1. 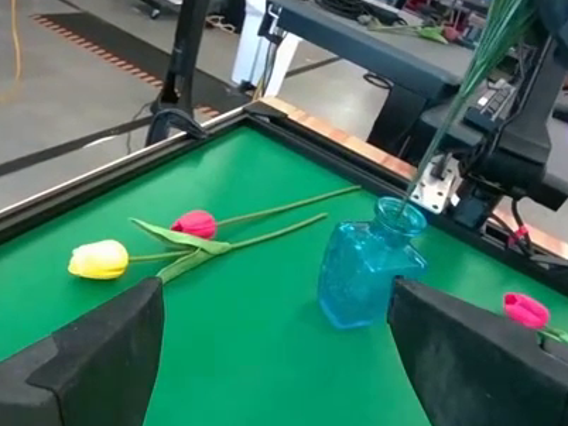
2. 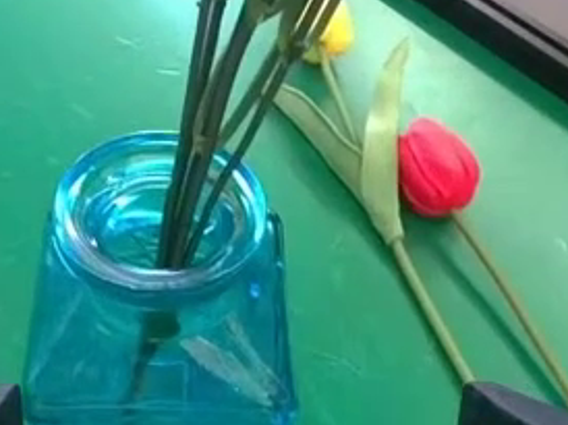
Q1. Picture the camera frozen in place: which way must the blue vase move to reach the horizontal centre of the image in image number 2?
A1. Right

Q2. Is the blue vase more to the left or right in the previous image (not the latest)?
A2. Right

